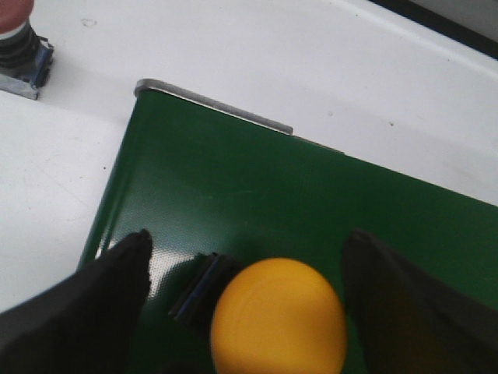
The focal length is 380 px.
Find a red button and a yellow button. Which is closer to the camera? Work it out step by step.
Red button: pixel (11, 12), depth ≈ 16.6 cm
Yellow button: pixel (278, 321), depth ≈ 10.6 cm
Comparison: 10.6 < 16.6
Answer: yellow button
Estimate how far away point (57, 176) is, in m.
0.23
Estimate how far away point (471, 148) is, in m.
0.33
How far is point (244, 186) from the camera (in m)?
0.18
